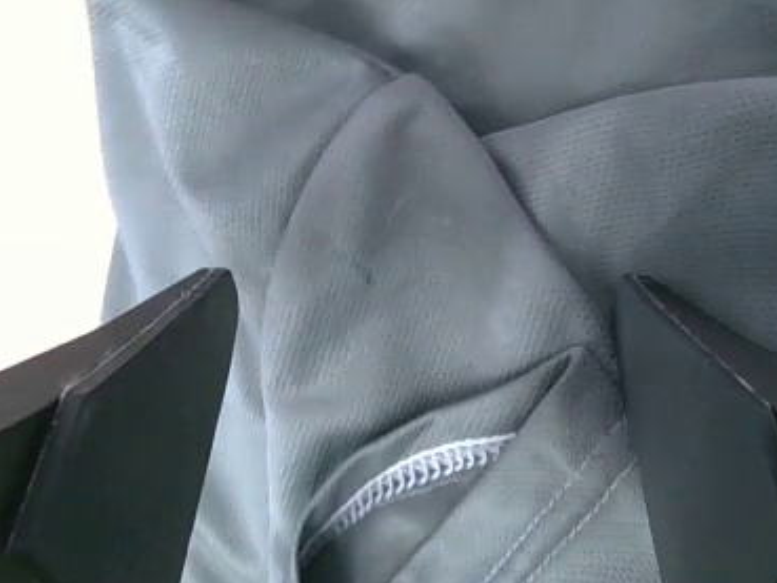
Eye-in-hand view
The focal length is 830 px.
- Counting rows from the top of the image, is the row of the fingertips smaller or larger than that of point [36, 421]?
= smaller
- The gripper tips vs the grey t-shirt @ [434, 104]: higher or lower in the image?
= lower
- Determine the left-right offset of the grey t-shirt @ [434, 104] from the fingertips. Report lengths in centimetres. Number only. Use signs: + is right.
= 0.3
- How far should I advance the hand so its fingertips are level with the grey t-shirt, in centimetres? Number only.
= 3.1
